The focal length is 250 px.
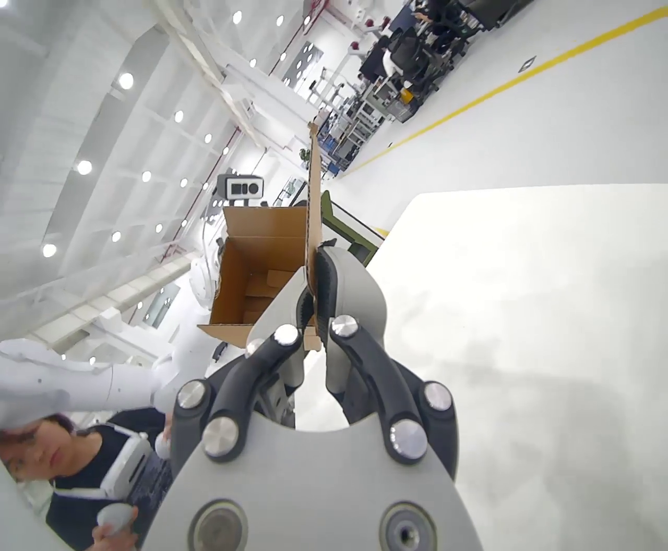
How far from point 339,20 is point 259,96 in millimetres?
2327

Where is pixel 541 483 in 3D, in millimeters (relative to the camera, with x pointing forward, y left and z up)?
(160, -153, -164)

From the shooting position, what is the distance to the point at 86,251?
364.2cm

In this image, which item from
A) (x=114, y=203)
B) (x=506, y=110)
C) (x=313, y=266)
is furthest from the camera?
(x=114, y=203)

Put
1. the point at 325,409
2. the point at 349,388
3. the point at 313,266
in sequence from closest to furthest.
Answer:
1. the point at 349,388
2. the point at 313,266
3. the point at 325,409

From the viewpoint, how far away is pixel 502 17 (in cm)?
188.4

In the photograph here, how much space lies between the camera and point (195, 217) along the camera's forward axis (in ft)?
16.986

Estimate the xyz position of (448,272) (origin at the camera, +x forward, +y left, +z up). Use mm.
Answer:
(373, -176, -18)

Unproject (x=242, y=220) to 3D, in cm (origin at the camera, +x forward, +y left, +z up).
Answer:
(21.3, 7.7, 3.4)

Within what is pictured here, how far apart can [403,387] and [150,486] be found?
0.938 metres

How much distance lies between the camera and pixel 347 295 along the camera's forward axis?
0.320ft

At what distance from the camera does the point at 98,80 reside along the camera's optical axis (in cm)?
261.2

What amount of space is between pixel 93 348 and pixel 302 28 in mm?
6657

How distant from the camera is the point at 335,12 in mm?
4245

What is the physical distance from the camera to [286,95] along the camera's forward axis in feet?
12.053

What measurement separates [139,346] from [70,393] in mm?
4779

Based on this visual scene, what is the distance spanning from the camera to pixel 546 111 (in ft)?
3.466

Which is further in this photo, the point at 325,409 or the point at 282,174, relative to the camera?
the point at 282,174

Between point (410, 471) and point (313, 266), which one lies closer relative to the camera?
point (410, 471)

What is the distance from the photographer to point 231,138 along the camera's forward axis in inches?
189.88

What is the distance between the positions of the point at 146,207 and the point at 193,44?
8.922ft

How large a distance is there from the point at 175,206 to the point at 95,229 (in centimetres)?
148.9

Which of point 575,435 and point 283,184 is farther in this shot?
point 283,184
